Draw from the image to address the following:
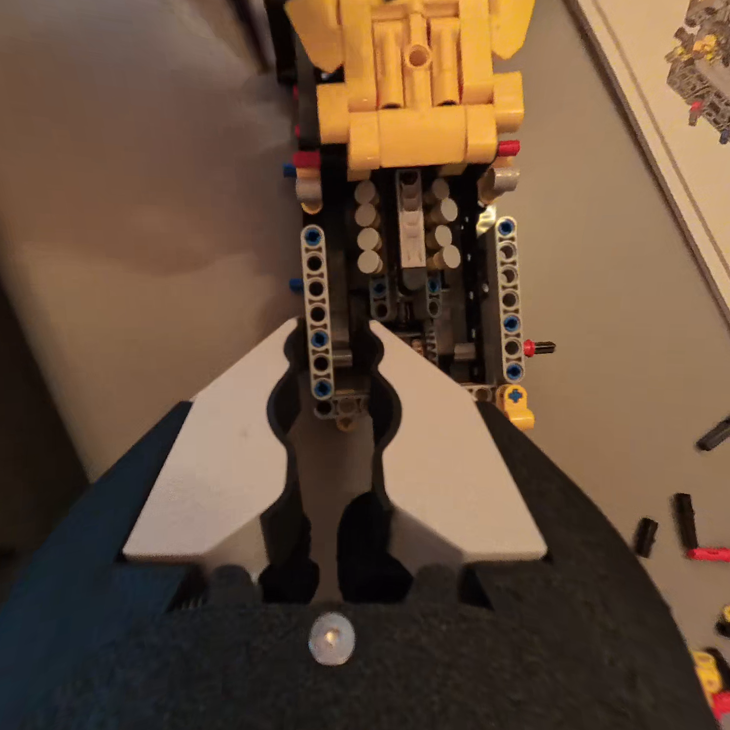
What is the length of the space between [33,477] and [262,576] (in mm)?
98

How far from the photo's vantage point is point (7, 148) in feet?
0.515

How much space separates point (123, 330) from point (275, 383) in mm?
105

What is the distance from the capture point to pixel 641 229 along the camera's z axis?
18.6 cm

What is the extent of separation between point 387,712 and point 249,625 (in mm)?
19

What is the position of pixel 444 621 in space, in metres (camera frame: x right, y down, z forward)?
(0.010, 0.033, 0.052)

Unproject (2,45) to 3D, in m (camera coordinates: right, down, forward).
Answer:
(-0.153, -0.134, 0.157)

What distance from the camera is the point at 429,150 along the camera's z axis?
11.1cm

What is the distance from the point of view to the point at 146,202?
0.536ft

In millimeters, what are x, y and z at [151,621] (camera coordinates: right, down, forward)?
(-28, 33, 49)

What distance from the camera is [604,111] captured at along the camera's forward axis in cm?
18.4

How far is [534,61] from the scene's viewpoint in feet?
0.593

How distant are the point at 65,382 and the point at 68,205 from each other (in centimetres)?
7.5

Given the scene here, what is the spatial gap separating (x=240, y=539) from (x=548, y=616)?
47 millimetres

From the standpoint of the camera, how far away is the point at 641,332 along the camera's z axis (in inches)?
7.31

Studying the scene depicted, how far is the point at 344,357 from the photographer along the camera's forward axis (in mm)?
141

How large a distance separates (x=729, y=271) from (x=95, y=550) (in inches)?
9.84

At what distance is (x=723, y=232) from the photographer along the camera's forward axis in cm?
18.8
